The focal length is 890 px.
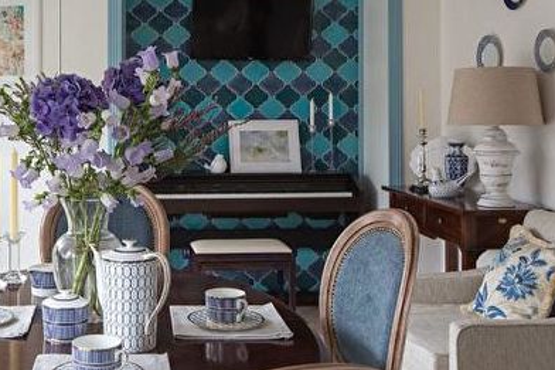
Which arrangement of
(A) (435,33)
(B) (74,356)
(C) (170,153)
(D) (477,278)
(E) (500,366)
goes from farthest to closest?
(A) (435,33)
(D) (477,278)
(E) (500,366)
(C) (170,153)
(B) (74,356)

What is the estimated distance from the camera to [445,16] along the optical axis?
17.6 ft

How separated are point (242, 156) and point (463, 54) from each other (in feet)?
5.04

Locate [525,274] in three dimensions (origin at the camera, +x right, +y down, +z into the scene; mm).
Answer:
(898, 324, 3345)

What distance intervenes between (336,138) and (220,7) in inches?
44.8

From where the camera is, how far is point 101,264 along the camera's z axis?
181cm

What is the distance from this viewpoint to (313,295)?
588 centimetres

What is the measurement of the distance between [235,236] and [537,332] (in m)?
2.97

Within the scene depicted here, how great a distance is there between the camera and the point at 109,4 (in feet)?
16.9

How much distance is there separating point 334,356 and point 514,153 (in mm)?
2156

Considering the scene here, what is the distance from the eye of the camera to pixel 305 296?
232 inches

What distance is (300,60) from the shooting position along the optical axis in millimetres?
5890

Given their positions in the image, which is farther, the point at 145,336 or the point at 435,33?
the point at 435,33

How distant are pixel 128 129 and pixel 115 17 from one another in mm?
3513

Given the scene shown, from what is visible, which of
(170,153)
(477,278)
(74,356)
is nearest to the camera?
(74,356)

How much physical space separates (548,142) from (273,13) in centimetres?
225

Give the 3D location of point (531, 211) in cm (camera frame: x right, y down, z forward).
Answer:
(107, 11, 391)

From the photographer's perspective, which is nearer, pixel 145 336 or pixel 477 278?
pixel 145 336

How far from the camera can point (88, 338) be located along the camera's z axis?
163 cm

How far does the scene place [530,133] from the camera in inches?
170

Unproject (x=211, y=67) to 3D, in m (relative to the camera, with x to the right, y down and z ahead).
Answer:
(-0.43, -0.77, 5.82)

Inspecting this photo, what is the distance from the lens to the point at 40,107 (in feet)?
5.68

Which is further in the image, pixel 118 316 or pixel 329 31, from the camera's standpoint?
pixel 329 31
